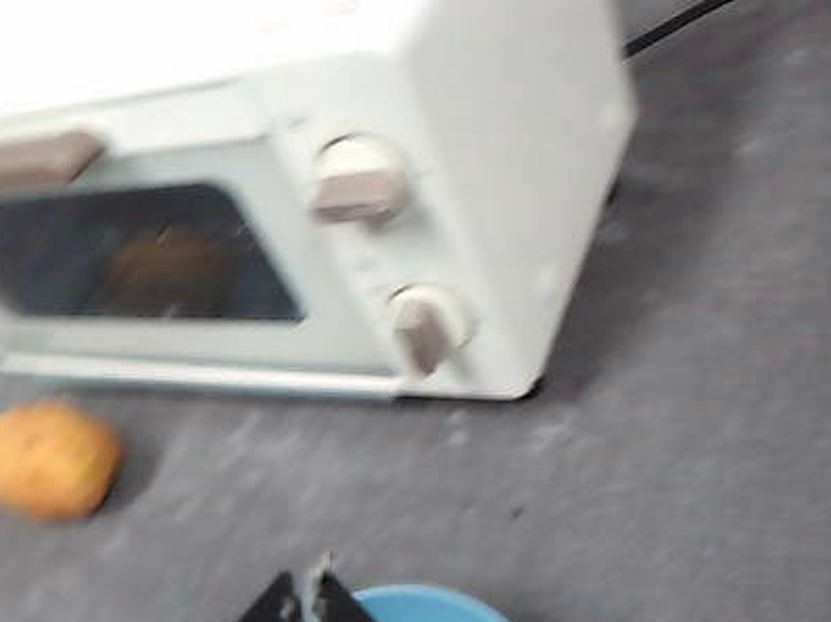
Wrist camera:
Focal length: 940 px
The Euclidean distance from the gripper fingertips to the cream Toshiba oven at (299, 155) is 9.8 in.
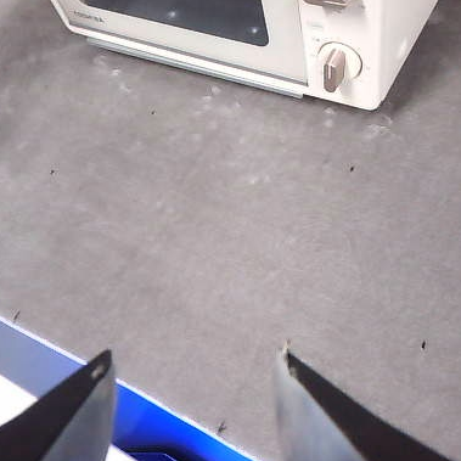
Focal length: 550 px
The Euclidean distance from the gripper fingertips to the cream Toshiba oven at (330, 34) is 14.0 in.
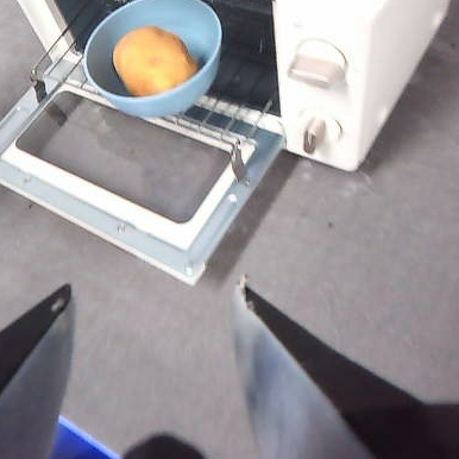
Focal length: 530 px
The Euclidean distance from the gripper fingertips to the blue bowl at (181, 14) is 14.8 in.
